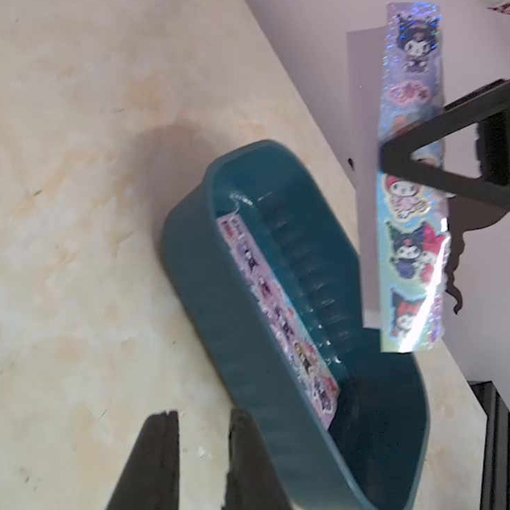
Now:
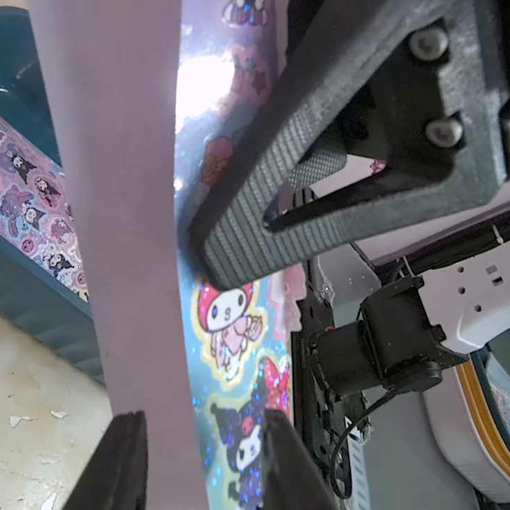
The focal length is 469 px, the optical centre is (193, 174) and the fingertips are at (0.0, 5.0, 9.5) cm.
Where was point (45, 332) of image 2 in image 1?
[242, 389]
